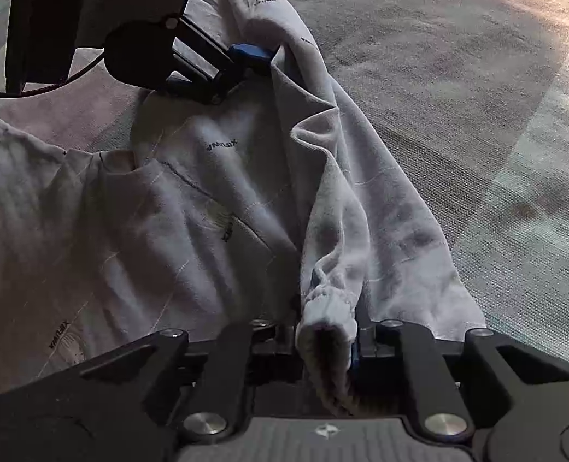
From the camera, how far is the pale patterned sheet at 559,110 in mm? Roughly is fine. Reply in plain English. The pale patterned sheet at 559,110 lies at roughly 199 millimetres from the camera.
How far is the pale patterned sheet at 559,110 away from pixel 461,247 in mm? Roughly is fine. Reply in plain English. Taking depth into account, the pale patterned sheet at 559,110 and pixel 461,247 are 121 millimetres apart.
Tell me the distance between pixel 240,229 and pixel 444,355. I need it in mm. Roughly is fine. Reply in plain English. The vector from pixel 240,229 to pixel 444,355 has a length of 129 millimetres.
